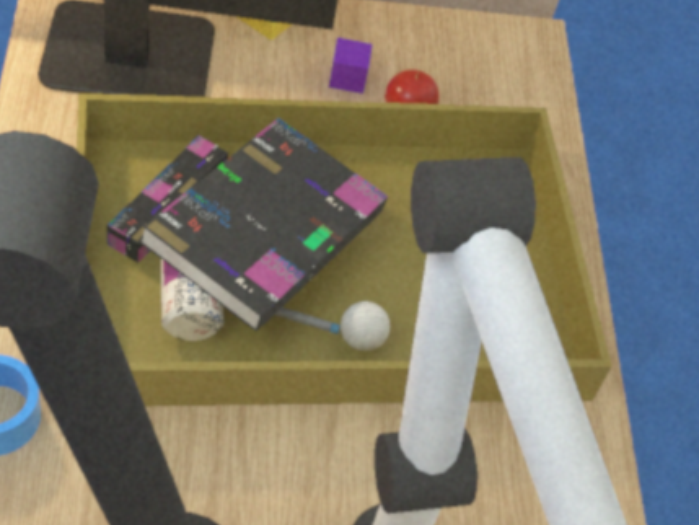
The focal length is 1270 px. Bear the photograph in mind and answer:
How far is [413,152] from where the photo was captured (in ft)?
5.517

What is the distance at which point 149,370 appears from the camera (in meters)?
1.343

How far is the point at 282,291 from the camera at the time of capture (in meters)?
1.406

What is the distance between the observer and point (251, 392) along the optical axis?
139.8 centimetres

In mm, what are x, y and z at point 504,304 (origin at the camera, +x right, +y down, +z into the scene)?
(118, 32, 965)

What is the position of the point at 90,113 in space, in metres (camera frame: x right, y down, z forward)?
(-0.322, -0.185, 1.580)

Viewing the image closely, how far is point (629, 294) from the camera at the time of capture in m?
2.417

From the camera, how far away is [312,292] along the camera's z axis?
1.521 m

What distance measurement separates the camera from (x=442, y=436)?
1113mm

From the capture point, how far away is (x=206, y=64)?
1.716 metres

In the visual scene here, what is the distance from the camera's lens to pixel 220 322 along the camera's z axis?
4.691ft

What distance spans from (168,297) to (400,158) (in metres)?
0.407

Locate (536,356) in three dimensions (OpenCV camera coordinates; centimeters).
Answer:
(14.2, 7.1, 96.3)
